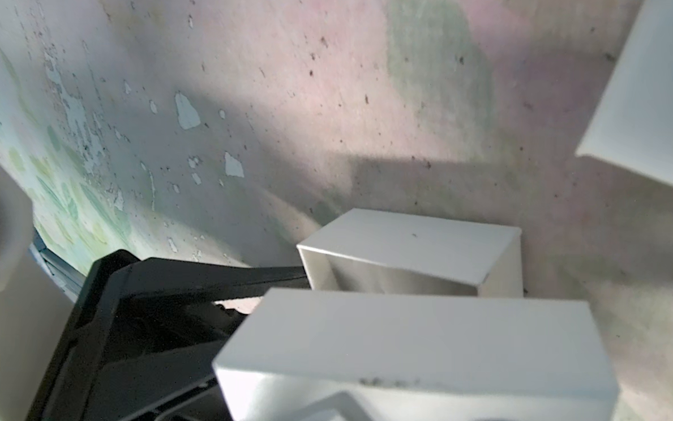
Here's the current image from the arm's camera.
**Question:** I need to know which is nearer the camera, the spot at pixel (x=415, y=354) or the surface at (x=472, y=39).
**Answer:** spot at pixel (x=415, y=354)

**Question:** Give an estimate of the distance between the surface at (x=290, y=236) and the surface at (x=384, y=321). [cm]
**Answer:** 13.0

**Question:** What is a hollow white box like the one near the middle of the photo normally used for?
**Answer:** Holding or packaging things

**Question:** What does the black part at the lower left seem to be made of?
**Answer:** Black plastic

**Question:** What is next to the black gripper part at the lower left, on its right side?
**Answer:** A white box is to the right of the black gripper part.

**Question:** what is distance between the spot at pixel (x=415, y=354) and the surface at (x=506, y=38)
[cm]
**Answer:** 7.9

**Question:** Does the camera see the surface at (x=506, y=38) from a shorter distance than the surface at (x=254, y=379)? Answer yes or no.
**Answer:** No.

